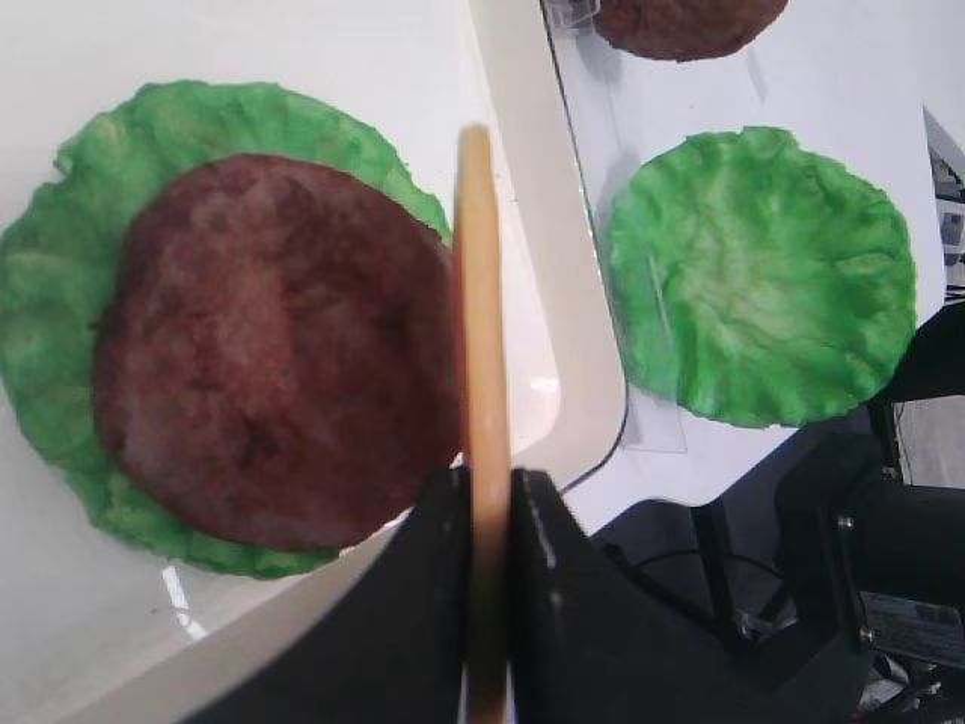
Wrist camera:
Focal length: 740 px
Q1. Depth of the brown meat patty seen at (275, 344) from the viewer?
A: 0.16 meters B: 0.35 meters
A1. A

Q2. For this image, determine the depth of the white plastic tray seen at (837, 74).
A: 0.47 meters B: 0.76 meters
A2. A

